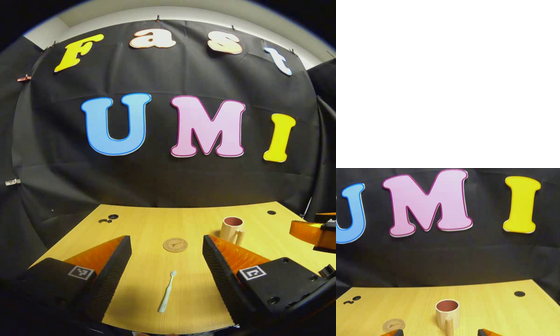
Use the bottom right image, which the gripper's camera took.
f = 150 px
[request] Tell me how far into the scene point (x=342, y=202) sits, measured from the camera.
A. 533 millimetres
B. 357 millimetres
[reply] A
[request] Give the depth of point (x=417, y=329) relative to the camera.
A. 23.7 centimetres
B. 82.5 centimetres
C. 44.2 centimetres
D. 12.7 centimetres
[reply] C
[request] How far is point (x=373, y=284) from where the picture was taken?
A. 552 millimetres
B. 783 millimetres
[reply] B
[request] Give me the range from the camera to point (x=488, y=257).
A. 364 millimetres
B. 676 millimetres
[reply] B
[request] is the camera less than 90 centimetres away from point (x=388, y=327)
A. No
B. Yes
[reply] B
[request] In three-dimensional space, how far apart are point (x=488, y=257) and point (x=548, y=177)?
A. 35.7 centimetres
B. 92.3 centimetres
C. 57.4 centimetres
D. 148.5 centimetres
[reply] C
